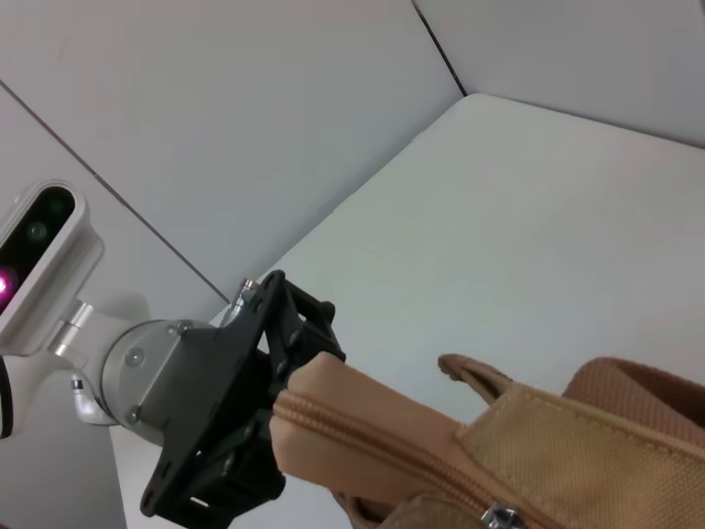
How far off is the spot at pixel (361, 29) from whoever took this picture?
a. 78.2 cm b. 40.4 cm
a. 78.2 cm
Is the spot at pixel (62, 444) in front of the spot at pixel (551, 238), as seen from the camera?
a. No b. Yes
a. No
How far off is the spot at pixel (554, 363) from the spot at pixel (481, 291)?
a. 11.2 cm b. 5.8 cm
a. 11.2 cm
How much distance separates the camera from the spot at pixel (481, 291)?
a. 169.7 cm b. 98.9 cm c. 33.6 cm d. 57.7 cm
d. 57.7 cm
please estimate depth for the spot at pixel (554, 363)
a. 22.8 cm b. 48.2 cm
b. 48.2 cm
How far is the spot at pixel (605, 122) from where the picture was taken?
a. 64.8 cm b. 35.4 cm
a. 64.8 cm
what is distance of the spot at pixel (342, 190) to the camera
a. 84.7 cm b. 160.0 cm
a. 84.7 cm
